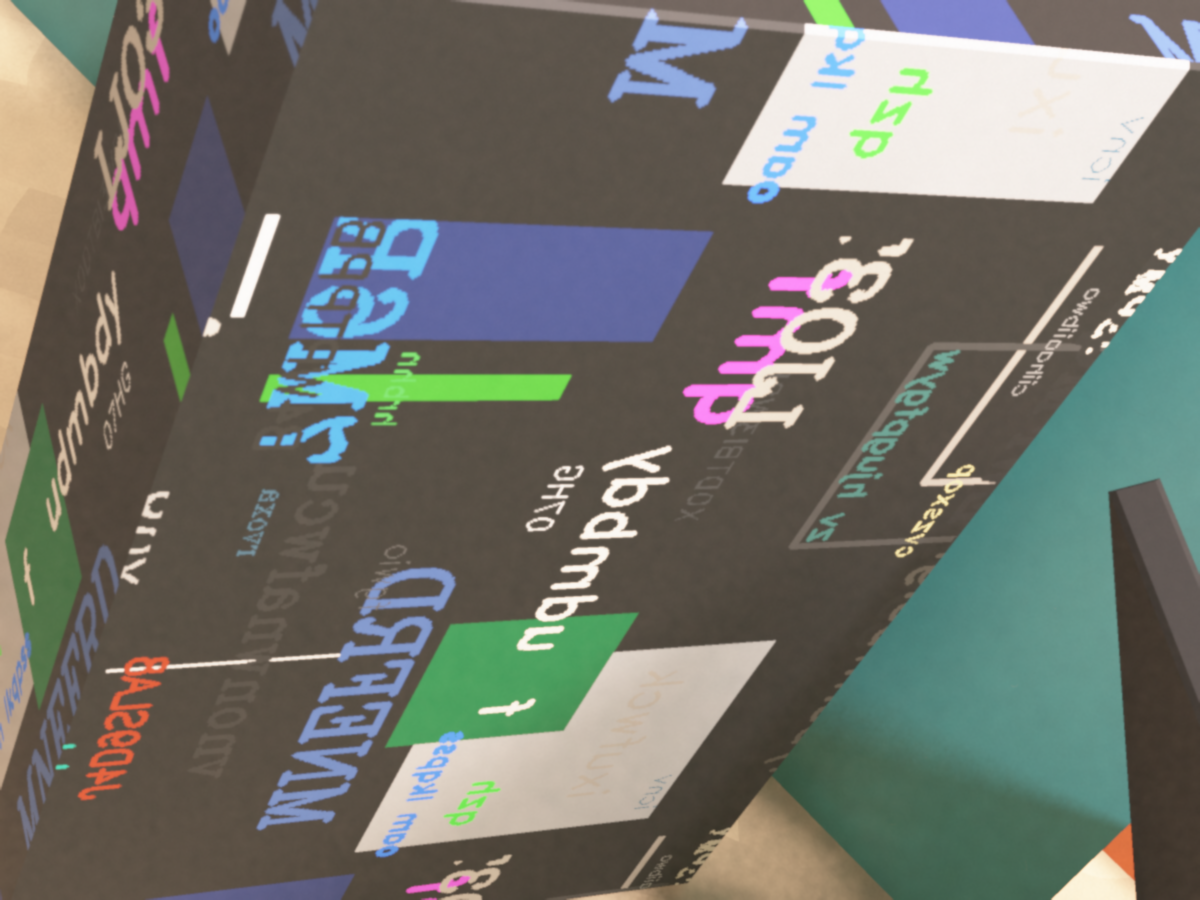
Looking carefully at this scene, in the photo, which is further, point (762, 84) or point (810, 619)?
point (810, 619)

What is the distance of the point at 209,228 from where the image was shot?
0.259m

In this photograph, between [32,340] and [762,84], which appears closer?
[762,84]

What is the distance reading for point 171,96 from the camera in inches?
10.69

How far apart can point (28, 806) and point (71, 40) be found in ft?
0.865

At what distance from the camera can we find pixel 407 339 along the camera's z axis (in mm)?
275

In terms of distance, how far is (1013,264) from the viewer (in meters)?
0.307

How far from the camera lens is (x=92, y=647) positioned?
31.0 cm

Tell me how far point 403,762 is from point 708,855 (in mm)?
100

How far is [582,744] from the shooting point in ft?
1.257

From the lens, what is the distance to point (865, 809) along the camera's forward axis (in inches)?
18.28

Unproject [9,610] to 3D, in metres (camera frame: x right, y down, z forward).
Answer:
(-0.101, 0.027, 0.357)

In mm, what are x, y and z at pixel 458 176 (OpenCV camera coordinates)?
(-17, -33, 254)

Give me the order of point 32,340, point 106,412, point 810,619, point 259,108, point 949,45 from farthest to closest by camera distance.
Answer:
point 810,619 > point 32,340 > point 106,412 > point 949,45 > point 259,108

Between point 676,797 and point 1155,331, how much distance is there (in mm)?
130

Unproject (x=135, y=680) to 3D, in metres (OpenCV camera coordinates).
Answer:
(-0.071, 0.035, 0.318)

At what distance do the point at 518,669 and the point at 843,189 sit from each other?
11.3 centimetres

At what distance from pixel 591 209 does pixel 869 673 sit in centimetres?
20.6

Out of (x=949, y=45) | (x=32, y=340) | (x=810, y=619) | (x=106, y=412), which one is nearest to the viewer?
(x=949, y=45)

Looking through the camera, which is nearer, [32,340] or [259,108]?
[259,108]

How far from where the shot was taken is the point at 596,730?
38.1 centimetres

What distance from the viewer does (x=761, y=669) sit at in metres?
0.383

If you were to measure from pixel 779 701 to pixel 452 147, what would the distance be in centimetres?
17.6
